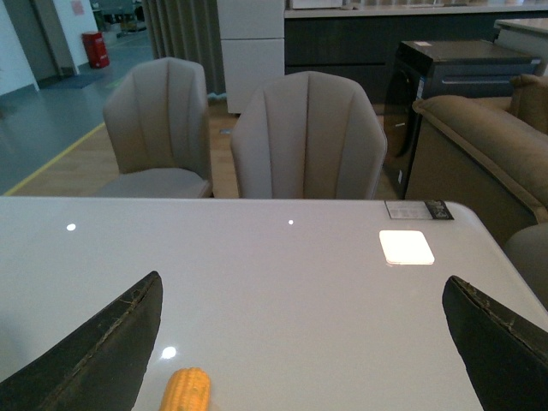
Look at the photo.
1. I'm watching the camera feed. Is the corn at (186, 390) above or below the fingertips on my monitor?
below
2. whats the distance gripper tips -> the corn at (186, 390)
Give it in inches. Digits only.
13.3
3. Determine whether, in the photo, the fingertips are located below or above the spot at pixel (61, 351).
above
